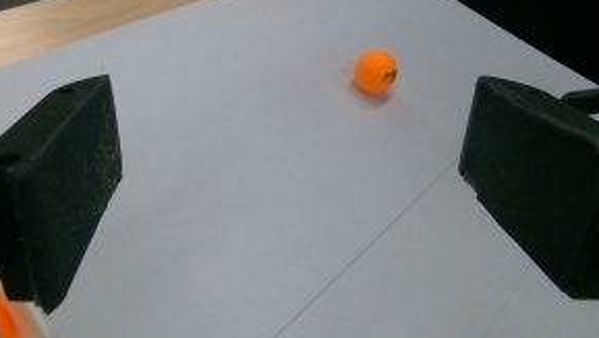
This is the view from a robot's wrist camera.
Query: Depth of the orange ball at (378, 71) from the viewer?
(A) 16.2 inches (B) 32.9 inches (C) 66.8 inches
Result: (A) 16.2 inches
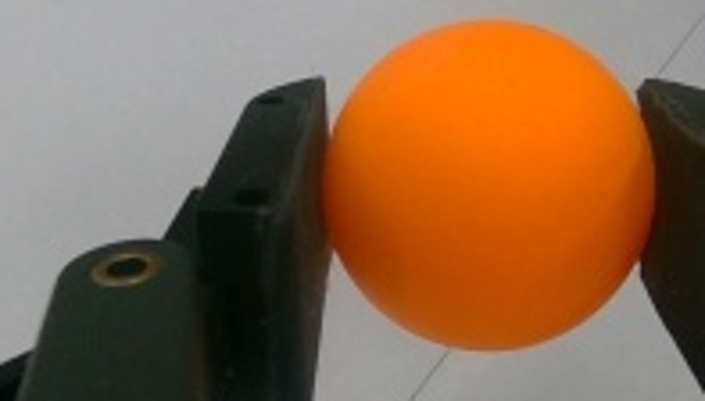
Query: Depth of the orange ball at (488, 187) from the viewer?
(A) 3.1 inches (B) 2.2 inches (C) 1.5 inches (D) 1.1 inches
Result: (A) 3.1 inches
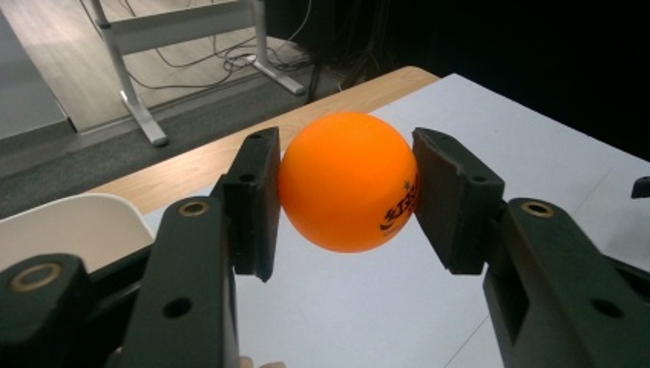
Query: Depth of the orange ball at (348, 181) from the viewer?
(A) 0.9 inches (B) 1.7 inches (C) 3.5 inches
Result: (C) 3.5 inches
